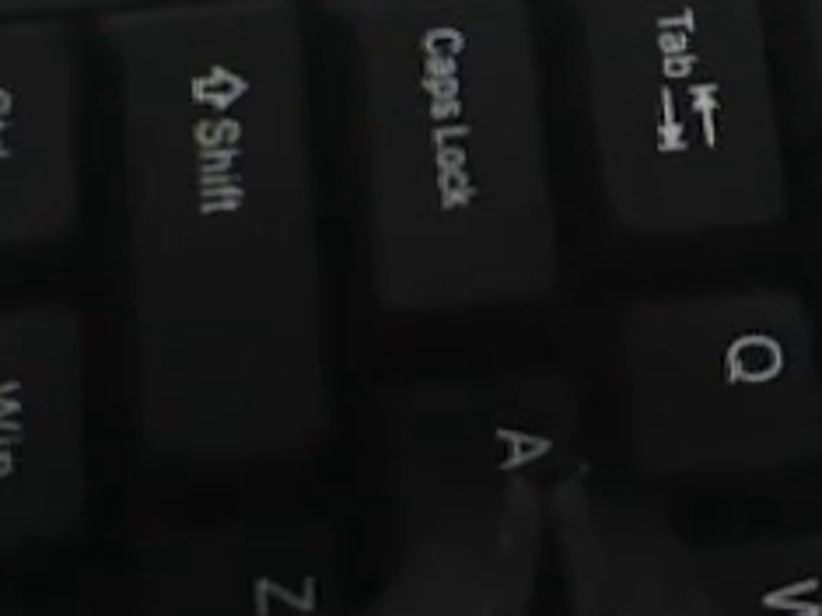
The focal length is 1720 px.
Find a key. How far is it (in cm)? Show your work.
Pixel: (225, 274)
Endpoints: (201, 10), (238, 460)
Size in the image = √((238 - 201)² + (460 - 10)²) = 452 px
True size ≈ 3.7 cm
Distance = focal length · true size / size in the image = 1720 · 3.7 / 452 = 14.1 cm
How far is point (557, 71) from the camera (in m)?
0.141
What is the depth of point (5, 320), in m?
0.136
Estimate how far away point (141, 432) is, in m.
0.133
